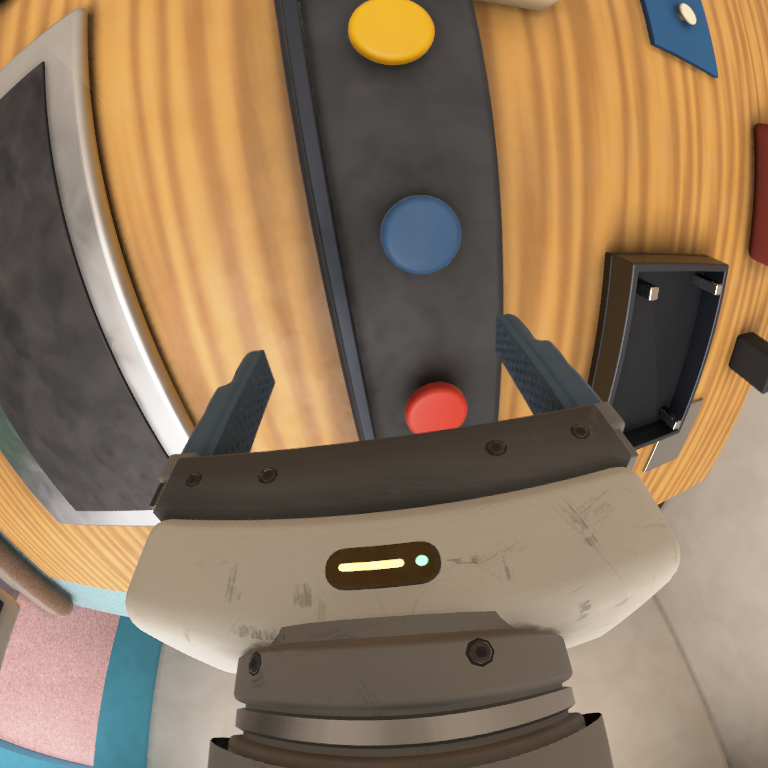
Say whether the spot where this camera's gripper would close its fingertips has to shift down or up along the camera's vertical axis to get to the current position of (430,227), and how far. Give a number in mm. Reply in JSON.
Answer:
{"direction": "up", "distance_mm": 65}

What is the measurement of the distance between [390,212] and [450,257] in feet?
0.13

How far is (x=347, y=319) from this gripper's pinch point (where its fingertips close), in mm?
56

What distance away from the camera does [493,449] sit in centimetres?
7.0

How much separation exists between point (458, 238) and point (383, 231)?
4.1 centimetres

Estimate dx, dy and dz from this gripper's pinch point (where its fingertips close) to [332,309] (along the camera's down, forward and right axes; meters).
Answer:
(-0.031, 0.052, -0.031)

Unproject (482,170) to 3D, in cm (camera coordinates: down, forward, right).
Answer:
(-12.8, 17.5, 5.9)

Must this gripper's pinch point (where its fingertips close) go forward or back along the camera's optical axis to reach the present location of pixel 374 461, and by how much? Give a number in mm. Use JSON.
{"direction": "back", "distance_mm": 90}

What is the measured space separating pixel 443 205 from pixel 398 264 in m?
0.04

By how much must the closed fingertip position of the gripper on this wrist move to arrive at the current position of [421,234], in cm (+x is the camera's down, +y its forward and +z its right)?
(-6.2, 0.7, 2.1)

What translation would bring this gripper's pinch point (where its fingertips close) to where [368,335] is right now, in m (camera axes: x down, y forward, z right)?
(-0.015, 0.063, -0.009)

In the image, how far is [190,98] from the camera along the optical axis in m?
0.15

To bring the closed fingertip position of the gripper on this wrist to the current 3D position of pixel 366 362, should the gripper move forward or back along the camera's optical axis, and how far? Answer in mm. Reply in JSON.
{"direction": "forward", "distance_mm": 73}

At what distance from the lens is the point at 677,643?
1.59m

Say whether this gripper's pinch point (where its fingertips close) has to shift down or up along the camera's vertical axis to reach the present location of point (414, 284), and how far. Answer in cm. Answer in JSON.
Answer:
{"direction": "up", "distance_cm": 4.6}

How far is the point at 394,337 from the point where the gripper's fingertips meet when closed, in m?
0.07

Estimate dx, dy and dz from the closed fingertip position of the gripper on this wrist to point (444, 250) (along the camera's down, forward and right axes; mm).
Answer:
(-55, 12, 34)

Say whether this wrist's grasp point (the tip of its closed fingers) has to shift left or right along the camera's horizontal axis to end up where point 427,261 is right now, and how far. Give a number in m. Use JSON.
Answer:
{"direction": "right", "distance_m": 0.025}

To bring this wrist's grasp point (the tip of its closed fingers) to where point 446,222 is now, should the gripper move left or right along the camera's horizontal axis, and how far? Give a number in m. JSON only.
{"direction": "right", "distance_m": 0.034}

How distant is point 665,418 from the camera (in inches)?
12.74
